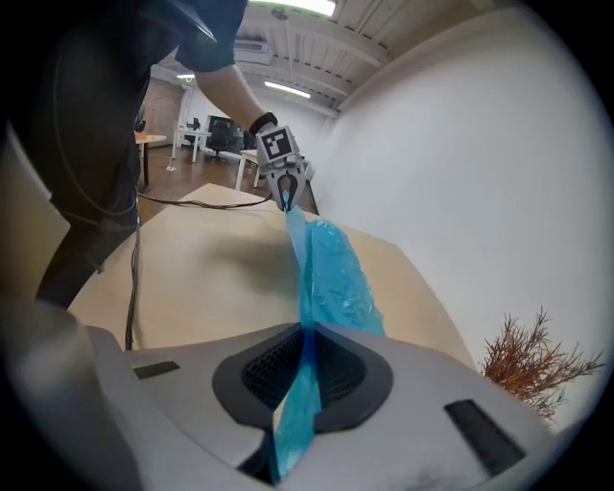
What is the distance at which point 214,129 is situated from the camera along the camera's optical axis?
10.038ft

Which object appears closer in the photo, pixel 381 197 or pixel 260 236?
pixel 260 236

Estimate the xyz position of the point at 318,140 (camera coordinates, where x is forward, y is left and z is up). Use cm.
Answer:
(402.1, -33.0, 342.6)

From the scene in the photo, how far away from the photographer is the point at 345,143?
2118 mm

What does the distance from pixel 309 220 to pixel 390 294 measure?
388 millimetres

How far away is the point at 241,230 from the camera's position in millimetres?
357

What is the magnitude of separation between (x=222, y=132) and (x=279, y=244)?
16.436ft

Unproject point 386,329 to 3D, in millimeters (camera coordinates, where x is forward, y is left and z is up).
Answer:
(272, -172, -184)

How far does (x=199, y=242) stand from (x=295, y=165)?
277mm

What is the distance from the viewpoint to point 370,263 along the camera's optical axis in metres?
0.481

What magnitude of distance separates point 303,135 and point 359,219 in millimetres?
4277

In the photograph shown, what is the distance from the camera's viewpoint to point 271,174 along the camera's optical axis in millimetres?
317

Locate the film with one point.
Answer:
(331, 279)

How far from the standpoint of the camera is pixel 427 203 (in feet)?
2.118

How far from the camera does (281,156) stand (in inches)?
10.96

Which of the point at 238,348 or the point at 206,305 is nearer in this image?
the point at 238,348

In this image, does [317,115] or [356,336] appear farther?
[317,115]

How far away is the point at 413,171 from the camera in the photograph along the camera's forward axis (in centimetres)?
76.3
